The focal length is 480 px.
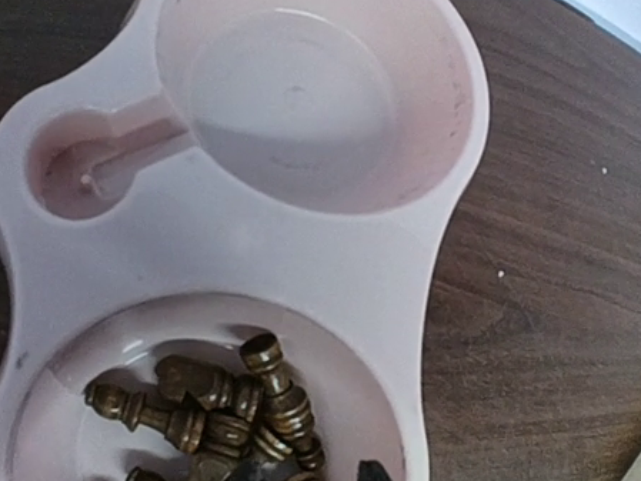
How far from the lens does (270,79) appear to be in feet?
0.642

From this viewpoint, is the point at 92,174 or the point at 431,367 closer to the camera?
the point at 92,174

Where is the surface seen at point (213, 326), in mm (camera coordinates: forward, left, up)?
(154, 35, -28)

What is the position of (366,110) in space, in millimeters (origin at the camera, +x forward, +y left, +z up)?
(208, -20, 58)

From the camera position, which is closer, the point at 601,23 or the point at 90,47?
the point at 90,47

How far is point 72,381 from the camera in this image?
135 mm

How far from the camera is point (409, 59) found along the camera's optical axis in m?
0.200

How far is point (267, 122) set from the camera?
7.56 inches

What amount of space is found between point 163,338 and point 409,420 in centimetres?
8.6

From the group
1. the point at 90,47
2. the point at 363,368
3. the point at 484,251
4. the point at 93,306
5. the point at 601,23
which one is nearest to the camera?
the point at 93,306

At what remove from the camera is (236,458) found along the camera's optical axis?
6.01 inches

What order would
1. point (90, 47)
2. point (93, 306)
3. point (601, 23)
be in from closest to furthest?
point (93, 306)
point (90, 47)
point (601, 23)

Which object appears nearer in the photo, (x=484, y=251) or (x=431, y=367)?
(x=431, y=367)

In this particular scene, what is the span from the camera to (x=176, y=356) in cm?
16.2

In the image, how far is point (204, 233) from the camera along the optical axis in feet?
0.435

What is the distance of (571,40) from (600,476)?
291 millimetres

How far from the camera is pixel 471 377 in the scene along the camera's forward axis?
0.695 feet

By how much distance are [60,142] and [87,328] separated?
6.0cm

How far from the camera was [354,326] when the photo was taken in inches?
5.60

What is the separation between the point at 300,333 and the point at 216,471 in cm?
5.7

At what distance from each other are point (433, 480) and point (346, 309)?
11.2 centimetres

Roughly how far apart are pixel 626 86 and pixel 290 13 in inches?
10.82

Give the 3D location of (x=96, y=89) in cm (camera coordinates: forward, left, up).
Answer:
(13.0, 6.8, 4.6)
